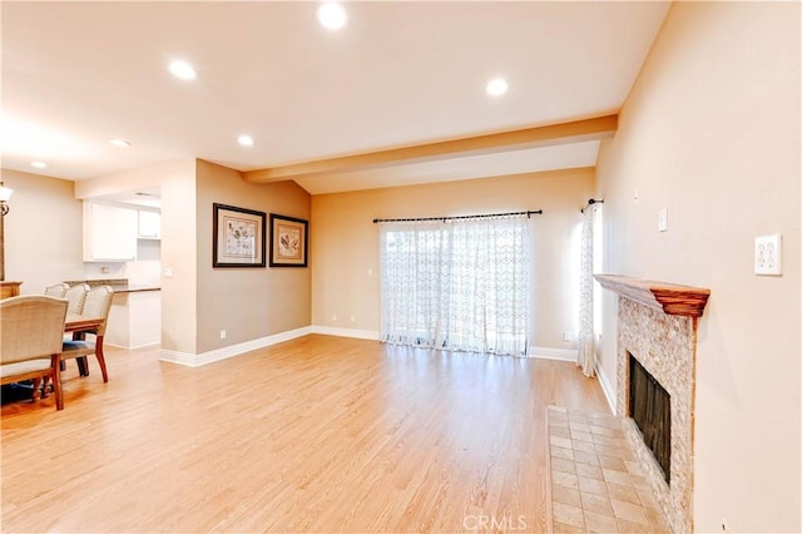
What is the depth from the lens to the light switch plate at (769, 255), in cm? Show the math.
Edges: (768, 234), (767, 276)
Real size parallel to the image plane: about 11.7 cm
Size in pixels = sqrt((768 - 767)^2 + (276 - 234)^2) = 42 px
Focal length: about 330 px
Depth = focal length * real size / size in pixels = 330 * 11.7 / 42 = 91.9 cm
